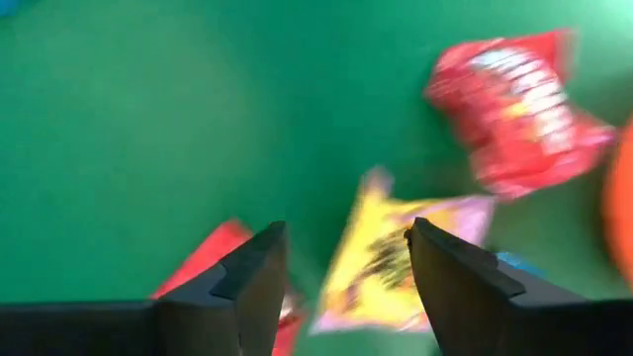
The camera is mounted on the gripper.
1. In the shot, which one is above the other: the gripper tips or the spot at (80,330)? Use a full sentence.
In the shot, the gripper tips are above the spot at (80,330).
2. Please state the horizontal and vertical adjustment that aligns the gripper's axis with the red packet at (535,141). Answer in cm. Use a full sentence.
To center the red packet at (535,141) on the tool axis, the gripper moves 7.3 centimeters right and 2.5 centimeters up.
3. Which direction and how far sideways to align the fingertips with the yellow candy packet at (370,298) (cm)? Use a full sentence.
Seen from the wrist camera, the yellow candy packet at (370,298) is offset from the fingertips by 1.0 centimeters right.
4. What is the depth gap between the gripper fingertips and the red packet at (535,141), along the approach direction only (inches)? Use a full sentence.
Ignoring sideways offset, the red packet at (535,141) is ahead of the fingertips along the tool axis by 1.0 inches.
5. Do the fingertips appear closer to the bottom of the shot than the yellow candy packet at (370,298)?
No.
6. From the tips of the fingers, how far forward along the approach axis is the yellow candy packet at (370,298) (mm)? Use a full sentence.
Along where the gripper points, the separation between its tips and the yellow candy packet at (370,298) is 16 millimeters.
